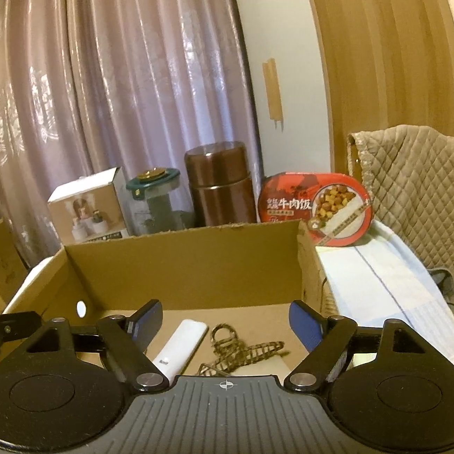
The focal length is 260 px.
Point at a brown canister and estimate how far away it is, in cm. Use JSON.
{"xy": [221, 189], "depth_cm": 42.3}
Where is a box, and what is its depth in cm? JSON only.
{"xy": [89, 209], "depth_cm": 40.0}
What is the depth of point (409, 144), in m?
0.45
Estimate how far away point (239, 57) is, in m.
1.02
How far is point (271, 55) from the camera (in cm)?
69.5
